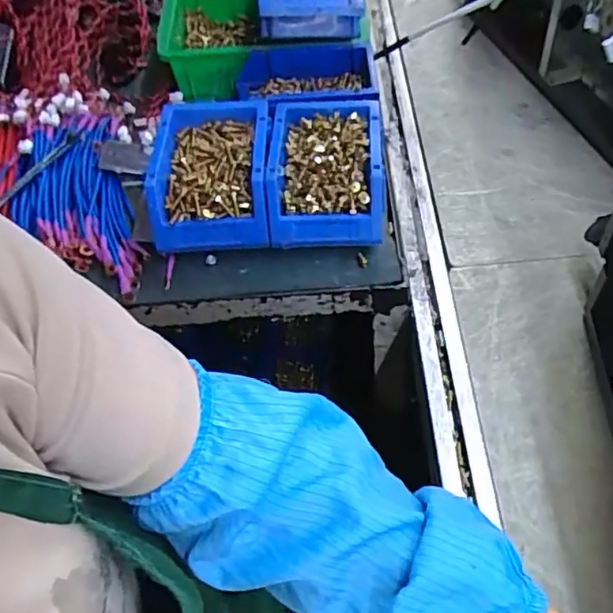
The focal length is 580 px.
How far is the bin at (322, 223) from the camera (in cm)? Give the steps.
Opposite edges: (326, 101), (326, 246)
True span ≈ 14.2 cm
Apparent span = 246 − 101 = 145 px
Depth = focal length × true span ÷ apparent span = 580 × 14.2 ÷ 145 = 56.8 cm
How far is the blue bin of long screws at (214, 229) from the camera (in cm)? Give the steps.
Opposite edges: (206, 102), (207, 252)
True span ≈ 14.6 cm
Apparent span = √((207 − 206)² + (252 − 102)²) = 150 px
Depth = focal length × true span ÷ apparent span = 580 × 14.6 ÷ 150 = 56.5 cm
